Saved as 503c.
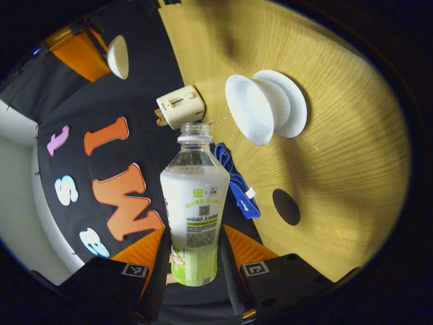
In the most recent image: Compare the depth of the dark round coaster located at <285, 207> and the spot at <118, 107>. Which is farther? Out of the dark round coaster located at <285, 207> and the spot at <118, 107>, the one further from the camera is the spot at <118, 107>.
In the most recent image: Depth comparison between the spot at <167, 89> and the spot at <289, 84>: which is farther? Ranking the spot at <167, 89> and the spot at <289, 84> by depth, the farther comes out as the spot at <167, 89>.
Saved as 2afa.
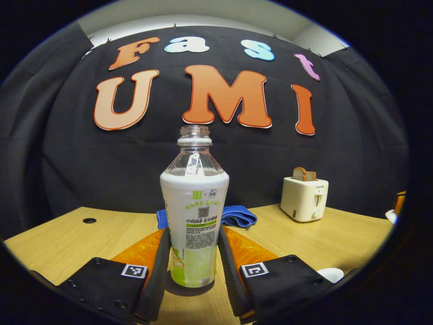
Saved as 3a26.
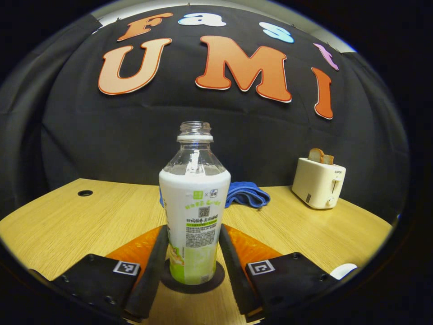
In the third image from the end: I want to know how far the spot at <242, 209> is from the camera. The spot at <242, 209> appears at a camera distance of 58.1 cm.
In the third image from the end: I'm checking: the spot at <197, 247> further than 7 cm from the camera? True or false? true
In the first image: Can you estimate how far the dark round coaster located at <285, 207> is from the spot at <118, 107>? The dark round coaster located at <285, 207> lies at a distance from the spot at <118, 107> of about 84.5 cm.
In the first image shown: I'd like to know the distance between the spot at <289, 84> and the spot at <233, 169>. As the crow flies, the spot at <289, 84> to the spot at <233, 169> is 43.4 cm.
